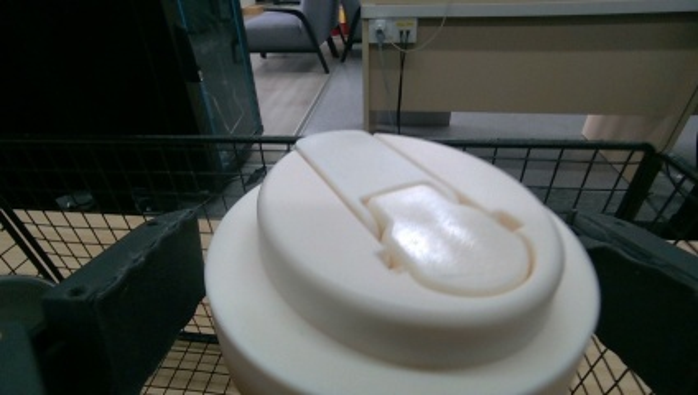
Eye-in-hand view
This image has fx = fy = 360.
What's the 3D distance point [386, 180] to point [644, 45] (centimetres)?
roughly 161.4 centimetres
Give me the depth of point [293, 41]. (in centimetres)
roughly 283.7 centimetres
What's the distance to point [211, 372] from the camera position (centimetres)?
roughly 23.9 centimetres
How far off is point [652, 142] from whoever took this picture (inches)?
roughly 56.3 inches
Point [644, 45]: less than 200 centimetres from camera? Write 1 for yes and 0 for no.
1
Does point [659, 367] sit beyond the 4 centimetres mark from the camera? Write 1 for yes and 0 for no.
1
